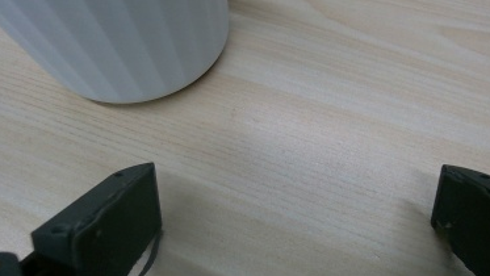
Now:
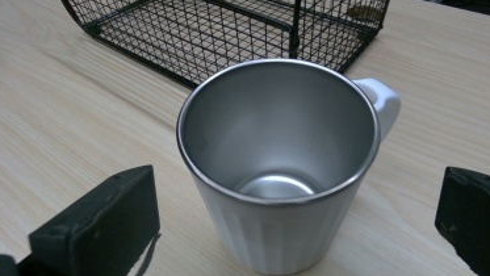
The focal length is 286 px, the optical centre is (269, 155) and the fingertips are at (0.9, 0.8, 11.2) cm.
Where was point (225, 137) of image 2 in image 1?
out of view
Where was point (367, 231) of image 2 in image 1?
[276, 37]
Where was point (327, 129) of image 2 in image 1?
out of view
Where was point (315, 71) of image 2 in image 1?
out of view
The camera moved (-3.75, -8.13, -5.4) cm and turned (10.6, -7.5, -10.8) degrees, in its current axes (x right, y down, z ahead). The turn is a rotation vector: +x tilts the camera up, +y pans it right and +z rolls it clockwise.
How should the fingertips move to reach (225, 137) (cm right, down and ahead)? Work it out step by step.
Match in image 1: out of view, so can't triangulate
Depth by eye ~ 17.3 cm
Right of the camera = (x - centre x) * depth / focal length = (225 - 269) * 17.3 / 286 = -2.7 cm
Down from the camera = (y - centre y) * depth / focal length = (137 - 155) * 17.3 / 286 = -1.1 cm
Offset = (right, down, depth) - fingertips = (-2.7, -1.1, 17.3) - (0.9, 0.8, 11.2) = (-3.6, -1.9, 6.1) cm
Would the fingertips close on that exact spot? no
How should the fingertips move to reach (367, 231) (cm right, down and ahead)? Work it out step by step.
Match in image 1: (276, 37)
Lens distortion: small
Without the rotation = (276, 37) rotated by (-10.6, 7.5, 10.8) degrees = (329, 100)
Parallax in y = 100 - 231 = -131 px
Pixels from centre = 100 - 155 = -55 px
Depth = (focal length * move down - pixels from centre * move ahead) / parallax = (286 * (-8.13) - (-55) * (-5.4)) / (-131) = (-2325.18 - 297) / (-131) = -2622.18 / (-131) = 20.0 cm
Right of the camera = (x - centre x) * depth / focal length = (367 - 269) * 20.0 / 286 = 6.9 cm
Down from the camera = (y - centre y) * depth / focal length = (231 - 155) * 20.0 / 286 = 5.3 cm
Offset = (right, down, depth) - fingertips = (6.9, 5.3, 20.0) - (0.9, 0.8, 11.2) = (6.0, 4.5, 8.8) cm
Would the fingertips close on that exact spot? no
